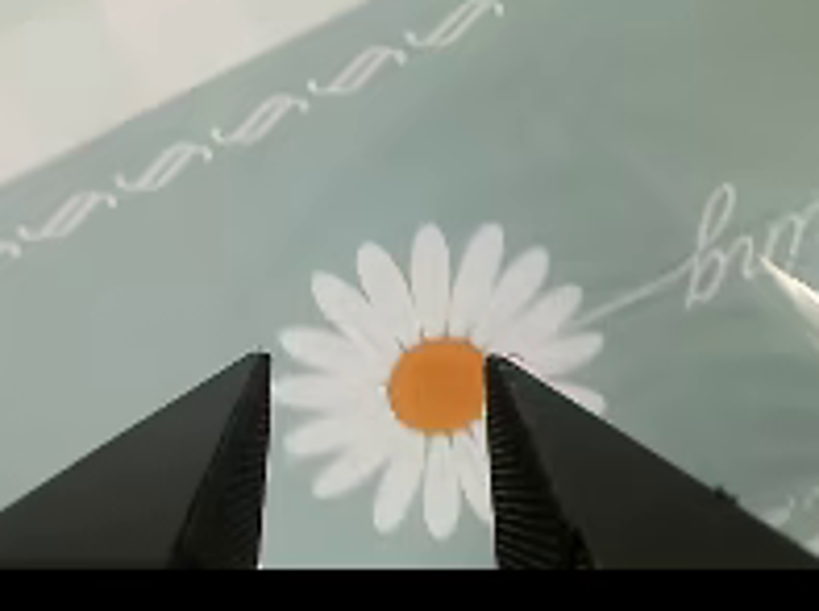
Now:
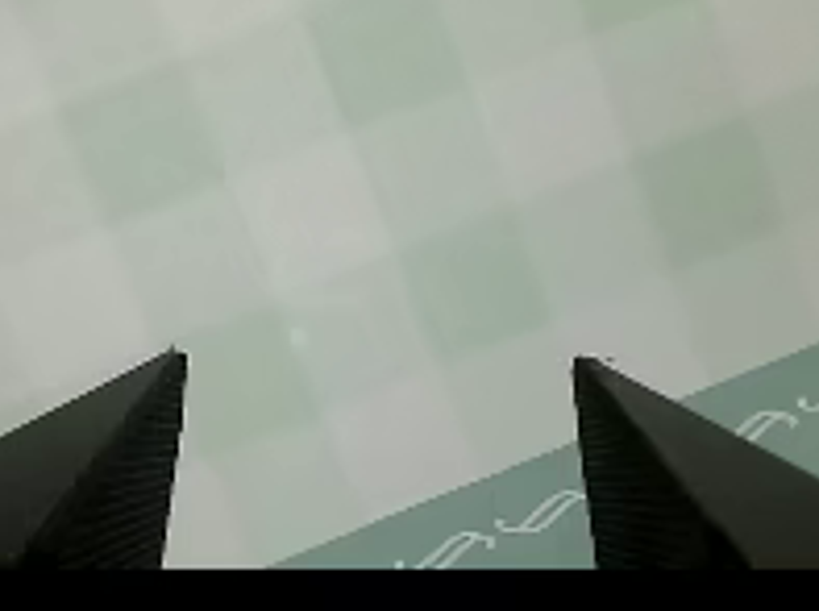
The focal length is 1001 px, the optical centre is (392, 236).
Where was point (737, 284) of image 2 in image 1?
out of view
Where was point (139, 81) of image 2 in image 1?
out of view
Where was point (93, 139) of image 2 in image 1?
out of view
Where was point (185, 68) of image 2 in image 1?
out of view
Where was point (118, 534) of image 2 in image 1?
on the gripper
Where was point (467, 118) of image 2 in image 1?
out of view
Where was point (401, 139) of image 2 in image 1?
out of view
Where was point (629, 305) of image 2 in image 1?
out of view
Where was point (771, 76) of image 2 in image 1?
out of view
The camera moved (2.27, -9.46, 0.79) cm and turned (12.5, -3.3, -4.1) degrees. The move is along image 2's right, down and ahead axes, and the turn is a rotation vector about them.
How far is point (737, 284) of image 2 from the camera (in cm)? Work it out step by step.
Same point in image 1: out of view, so can't triangulate
Depth ≈ 31.3 cm
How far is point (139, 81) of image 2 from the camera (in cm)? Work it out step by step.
Same point in image 1: out of view, so can't triangulate
Depth ≈ 29.6 cm
